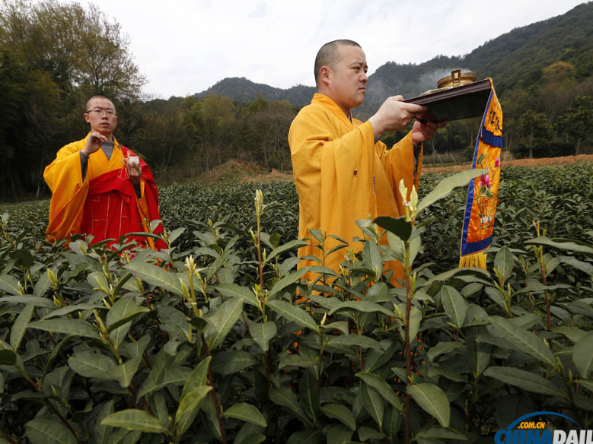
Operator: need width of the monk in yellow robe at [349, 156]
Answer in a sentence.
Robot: My estimate is 52cm.
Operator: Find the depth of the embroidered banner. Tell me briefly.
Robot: About 127cm from the camera.
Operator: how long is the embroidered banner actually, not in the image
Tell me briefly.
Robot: About 61cm.
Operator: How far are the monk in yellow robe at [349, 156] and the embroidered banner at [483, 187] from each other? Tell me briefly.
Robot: Just about 45cm.
